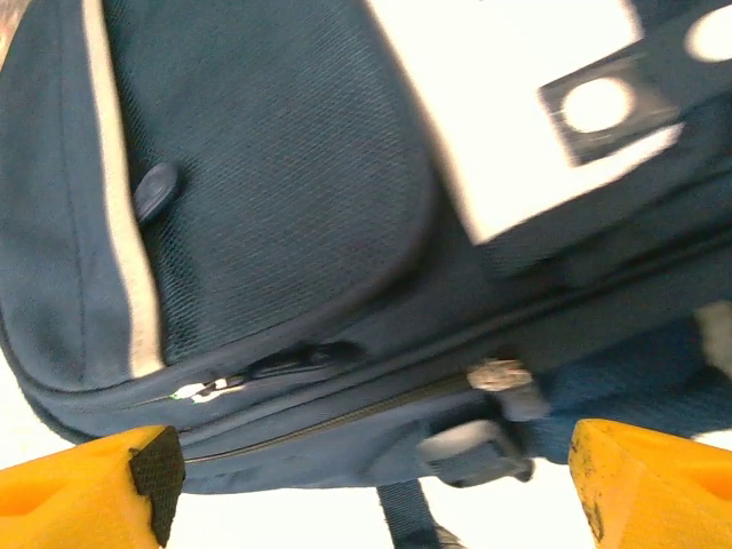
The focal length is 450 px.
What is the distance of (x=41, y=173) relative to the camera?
7.28 inches

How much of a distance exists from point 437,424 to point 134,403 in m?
0.10

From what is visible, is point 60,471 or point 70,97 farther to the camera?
point 70,97

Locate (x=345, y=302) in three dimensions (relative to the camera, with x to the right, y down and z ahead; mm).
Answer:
(-7, 8, 130)

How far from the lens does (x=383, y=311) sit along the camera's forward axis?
5.33 inches

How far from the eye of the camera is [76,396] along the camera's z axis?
151 mm

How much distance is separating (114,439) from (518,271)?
10.5 cm

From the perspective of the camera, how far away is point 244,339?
13.5cm

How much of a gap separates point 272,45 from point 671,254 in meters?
0.15

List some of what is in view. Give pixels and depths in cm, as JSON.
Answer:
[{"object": "bag", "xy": [287, 172], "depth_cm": 14.8}]

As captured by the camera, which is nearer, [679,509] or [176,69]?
[679,509]

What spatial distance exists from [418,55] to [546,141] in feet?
0.16

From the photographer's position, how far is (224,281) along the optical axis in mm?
144

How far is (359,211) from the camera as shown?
135 mm

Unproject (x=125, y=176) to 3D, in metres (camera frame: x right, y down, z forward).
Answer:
(-0.093, -0.037, 0.168)

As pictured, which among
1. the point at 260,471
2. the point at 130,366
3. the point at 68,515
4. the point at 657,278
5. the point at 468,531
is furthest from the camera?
the point at 468,531

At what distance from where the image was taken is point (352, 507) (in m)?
0.24

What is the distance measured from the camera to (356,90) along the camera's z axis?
14.4cm
